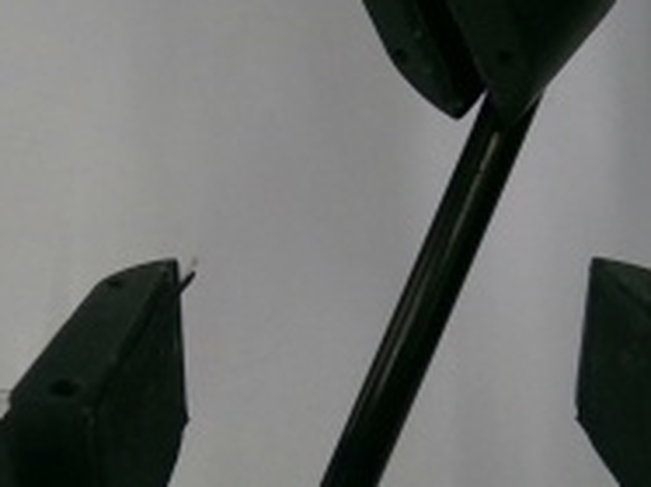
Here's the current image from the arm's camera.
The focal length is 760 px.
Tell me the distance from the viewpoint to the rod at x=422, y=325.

Somewhere near 0.104 m.

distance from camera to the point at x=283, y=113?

0.235 m, roughly.

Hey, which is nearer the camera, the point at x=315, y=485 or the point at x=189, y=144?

The point at x=315, y=485 is closer to the camera.

